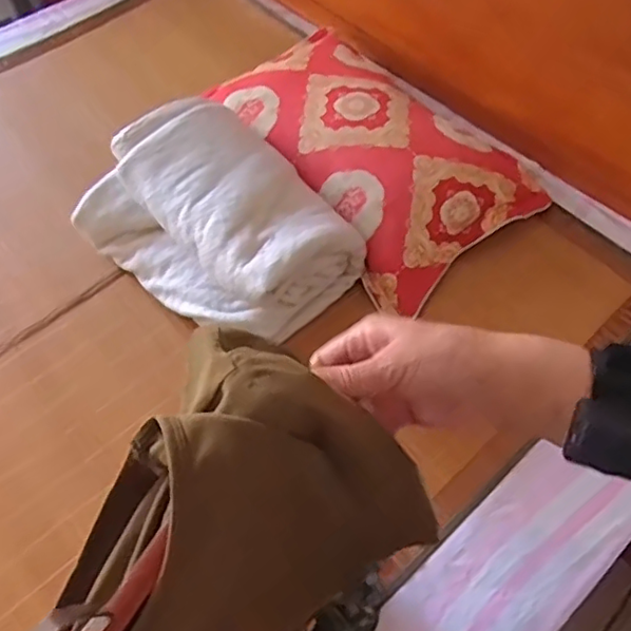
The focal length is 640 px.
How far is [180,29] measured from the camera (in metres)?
1.578

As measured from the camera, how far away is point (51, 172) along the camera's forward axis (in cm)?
135.7

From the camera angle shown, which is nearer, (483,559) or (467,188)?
(483,559)

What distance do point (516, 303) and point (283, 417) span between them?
901 millimetres

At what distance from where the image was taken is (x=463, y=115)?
4.677ft

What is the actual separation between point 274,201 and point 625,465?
81.2 cm

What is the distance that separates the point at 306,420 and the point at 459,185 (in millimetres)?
913

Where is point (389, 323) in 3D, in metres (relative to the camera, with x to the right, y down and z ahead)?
(0.047, 0.005, 0.401)

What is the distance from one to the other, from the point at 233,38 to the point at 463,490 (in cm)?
121.6

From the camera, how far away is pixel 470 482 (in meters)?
0.999

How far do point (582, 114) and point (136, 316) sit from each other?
91.0cm

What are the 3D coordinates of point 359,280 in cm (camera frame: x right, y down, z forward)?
(8.0, -6.4, 116.0)

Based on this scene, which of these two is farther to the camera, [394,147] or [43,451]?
[394,147]

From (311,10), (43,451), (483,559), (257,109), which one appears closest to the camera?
(483,559)

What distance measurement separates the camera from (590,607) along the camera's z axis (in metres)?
1.445

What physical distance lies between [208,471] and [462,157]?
100.5 cm

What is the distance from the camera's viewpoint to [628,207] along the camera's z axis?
1.229 meters

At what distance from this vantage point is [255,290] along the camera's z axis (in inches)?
38.70

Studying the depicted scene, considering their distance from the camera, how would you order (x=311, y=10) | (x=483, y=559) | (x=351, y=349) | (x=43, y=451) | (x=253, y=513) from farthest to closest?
(x=311, y=10), (x=43, y=451), (x=483, y=559), (x=351, y=349), (x=253, y=513)

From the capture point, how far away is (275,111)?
48.79 inches

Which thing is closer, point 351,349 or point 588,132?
point 351,349

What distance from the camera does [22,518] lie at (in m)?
0.967

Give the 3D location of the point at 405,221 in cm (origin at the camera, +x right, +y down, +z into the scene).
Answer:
(16.0, -16.8, 113.4)
